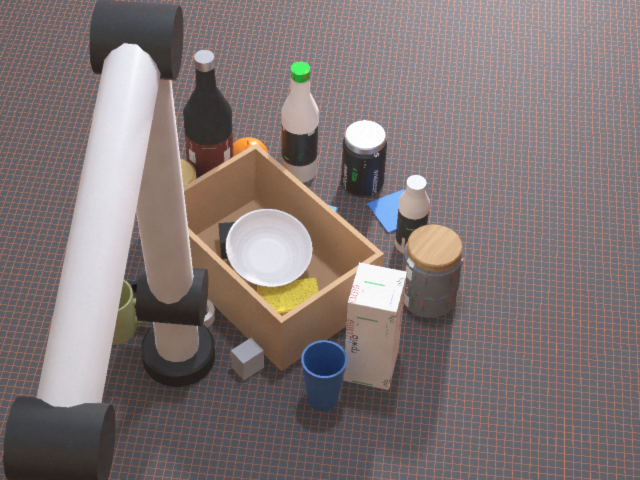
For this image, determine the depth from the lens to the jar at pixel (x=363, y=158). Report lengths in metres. 2.22
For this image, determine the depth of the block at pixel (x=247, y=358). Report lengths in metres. 2.02
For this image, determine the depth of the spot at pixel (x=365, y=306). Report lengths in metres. 1.91
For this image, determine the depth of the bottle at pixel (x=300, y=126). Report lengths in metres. 2.21
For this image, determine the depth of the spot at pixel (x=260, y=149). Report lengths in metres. 2.19
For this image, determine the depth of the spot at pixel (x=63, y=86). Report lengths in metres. 2.45
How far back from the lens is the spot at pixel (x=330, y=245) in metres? 2.16
